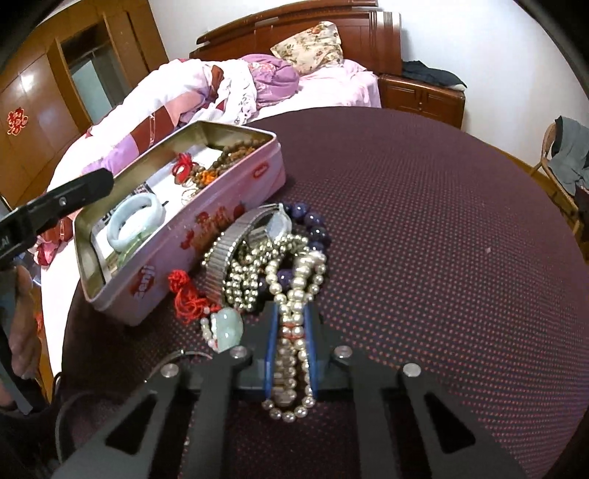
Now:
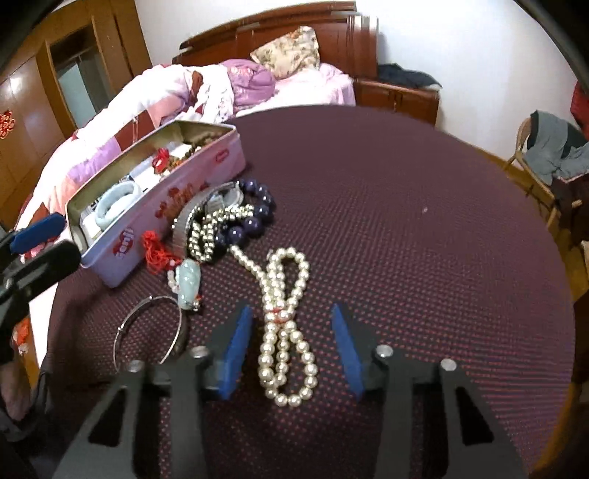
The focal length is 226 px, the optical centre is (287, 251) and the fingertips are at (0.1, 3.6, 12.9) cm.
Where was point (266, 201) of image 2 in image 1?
[320, 236]
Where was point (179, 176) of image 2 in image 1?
[210, 196]
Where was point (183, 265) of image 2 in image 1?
[221, 315]
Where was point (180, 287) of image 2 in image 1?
[219, 342]
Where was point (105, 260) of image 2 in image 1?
[123, 300]
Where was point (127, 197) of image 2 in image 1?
[145, 211]
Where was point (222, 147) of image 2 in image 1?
[261, 160]
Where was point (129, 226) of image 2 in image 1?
[150, 261]
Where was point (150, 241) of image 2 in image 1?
[178, 285]
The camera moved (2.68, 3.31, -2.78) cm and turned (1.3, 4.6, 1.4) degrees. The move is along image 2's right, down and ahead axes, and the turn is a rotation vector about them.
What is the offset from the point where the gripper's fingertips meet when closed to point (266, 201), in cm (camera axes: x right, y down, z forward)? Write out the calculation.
Same point in image 1: (320, 236)
Lens distortion: small
Corrected for the turn = (320, 236) rotated by (-1.3, -4.6, -1.4) degrees = (301, 241)
Parallax in y = 241 - 201 = 40 px
Pixels from centre = 241 - 251 = -10 px
Depth = (focal length × move down - pixels from centre × move ahead) / parallax = (226 × 3.31 - (-10) × (-2.78)) / 40 = (748.06 - 27.8) / 40 = 720.26 / 40 = 18.0 cm
Right of the camera = (x - centre x) × depth / focal length = (266 - 287) × 18.0 / 226 = -1.7 cm
Down from the camera = (y - centre y) × depth / focal length = (201 - 251) × 18.0 / 226 = -4.0 cm
From the fingertips = (right, down, depth) - fingertips = (-1.7, -4.0, 18.0) - (0.1, 3.6, 12.9) = (-1.8, -7.6, 5.1) cm
If I closed now, would that point be between the fingertips? no
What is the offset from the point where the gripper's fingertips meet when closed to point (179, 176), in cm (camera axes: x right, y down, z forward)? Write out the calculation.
Same point in image 1: (210, 196)
Lens distortion: too large to triangulate
Depth by eye ≈ 17.6 cm
Right of the camera ≈ -9.6 cm
Down from the camera ≈ -6.7 cm
From the fingertips = (right, down, depth) - fingertips = (-9.6, -6.7, 17.6) - (0.1, 3.6, 12.9) = (-9.7, -10.3, 4.7) cm
If I closed now, would that point be between the fingertips? no
